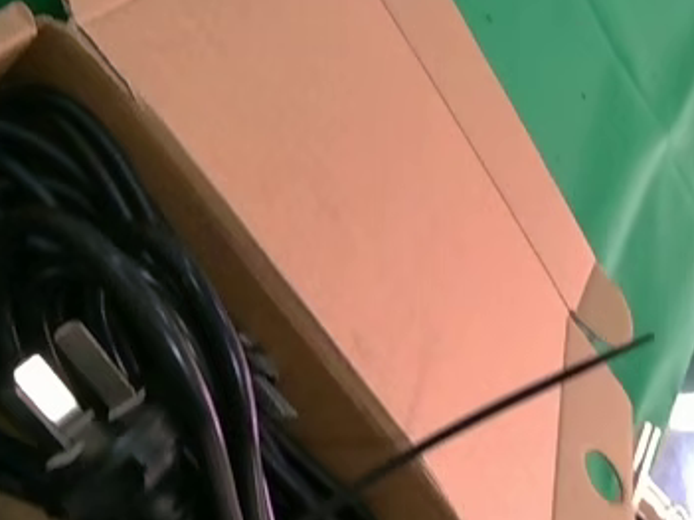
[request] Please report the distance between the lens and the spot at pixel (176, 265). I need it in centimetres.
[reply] About 16.8 cm.
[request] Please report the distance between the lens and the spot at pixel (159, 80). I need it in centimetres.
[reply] About 19.0 cm.
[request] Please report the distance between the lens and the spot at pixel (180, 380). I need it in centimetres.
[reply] About 15.8 cm.
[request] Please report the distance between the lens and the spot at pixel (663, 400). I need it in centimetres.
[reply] About 46.0 cm.
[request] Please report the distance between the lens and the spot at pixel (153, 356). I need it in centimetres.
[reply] About 16.0 cm.
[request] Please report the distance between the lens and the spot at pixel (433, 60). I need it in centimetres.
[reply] About 34.2 cm.
